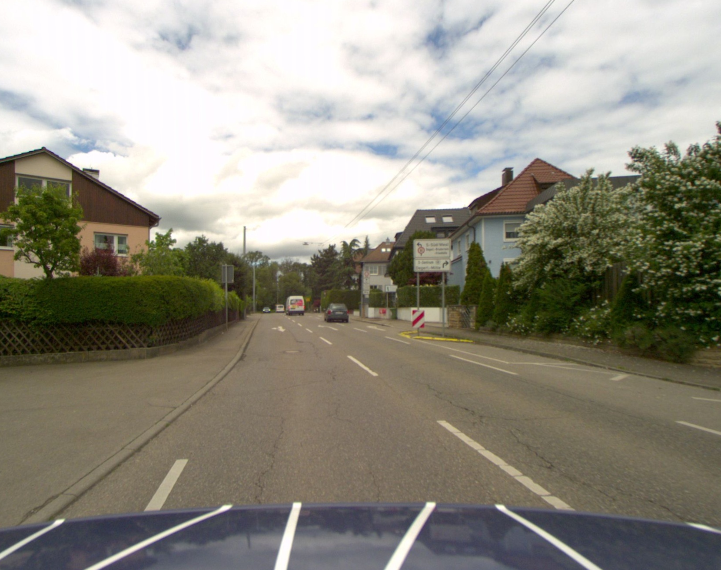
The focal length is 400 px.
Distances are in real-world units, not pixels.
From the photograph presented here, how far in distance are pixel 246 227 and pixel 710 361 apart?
31.9 m

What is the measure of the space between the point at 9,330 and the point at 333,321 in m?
22.0

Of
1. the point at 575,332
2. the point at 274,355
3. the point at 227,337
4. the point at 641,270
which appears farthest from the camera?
the point at 227,337

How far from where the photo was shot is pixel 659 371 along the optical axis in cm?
1036

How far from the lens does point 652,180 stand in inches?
435

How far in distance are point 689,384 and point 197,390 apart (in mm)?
9786

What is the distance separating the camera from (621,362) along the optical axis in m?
11.4

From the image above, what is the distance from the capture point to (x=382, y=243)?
215 ft

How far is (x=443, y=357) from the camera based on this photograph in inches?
477

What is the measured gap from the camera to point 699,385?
354 inches

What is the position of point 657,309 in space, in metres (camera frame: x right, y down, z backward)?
(7.96, 0.72, -12.35)

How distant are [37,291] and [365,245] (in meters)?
64.4

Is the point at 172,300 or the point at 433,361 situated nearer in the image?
the point at 172,300

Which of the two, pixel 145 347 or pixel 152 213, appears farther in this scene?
pixel 152 213

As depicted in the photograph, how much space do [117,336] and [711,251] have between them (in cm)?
1407

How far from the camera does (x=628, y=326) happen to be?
12074 millimetres

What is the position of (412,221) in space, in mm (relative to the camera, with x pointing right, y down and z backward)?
(5479, -7315, -48675)

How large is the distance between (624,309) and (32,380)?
15.2 m

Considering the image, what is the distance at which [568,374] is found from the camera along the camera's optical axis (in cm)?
1012

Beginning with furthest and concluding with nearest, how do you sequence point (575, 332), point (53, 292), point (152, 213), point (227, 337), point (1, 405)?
point (152, 213)
point (227, 337)
point (575, 332)
point (53, 292)
point (1, 405)

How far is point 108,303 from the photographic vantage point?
9.21m

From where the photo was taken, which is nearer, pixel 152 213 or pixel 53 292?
pixel 53 292

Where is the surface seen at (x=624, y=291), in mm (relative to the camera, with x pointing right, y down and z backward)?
(7152, 222, -12404)
